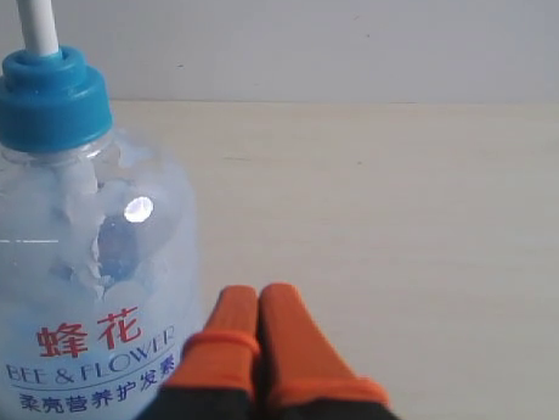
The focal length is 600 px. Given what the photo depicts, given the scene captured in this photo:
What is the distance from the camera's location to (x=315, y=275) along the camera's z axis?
442 mm

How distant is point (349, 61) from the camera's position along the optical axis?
0.670 metres

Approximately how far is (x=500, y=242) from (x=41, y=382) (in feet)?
1.232

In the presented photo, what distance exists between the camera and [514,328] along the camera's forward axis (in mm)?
403

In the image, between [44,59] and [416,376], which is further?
[416,376]

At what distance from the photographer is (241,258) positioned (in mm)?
458

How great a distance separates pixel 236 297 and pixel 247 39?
588 millimetres

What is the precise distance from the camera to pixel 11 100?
0.175 m

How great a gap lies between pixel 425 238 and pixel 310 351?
40.6 cm

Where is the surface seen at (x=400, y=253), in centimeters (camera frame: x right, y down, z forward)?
(9.2, 3.3, 46.5)

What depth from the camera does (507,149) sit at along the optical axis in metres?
0.608

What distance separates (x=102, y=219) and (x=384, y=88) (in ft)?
1.806

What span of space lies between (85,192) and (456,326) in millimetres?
290

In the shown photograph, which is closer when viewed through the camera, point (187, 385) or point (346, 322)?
point (187, 385)

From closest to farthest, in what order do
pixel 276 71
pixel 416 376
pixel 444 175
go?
pixel 416 376
pixel 444 175
pixel 276 71

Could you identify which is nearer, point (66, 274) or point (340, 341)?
point (66, 274)

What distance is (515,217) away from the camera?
1.667 feet

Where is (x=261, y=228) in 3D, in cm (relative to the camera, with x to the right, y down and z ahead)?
(-1.4, 1.5, 49.1)

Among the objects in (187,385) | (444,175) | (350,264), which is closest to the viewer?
(187,385)

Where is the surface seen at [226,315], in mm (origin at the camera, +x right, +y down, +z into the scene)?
(-9, 18, 102)

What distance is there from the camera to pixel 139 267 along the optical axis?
19.2 centimetres

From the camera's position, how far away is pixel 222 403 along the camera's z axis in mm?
78

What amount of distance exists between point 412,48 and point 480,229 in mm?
254
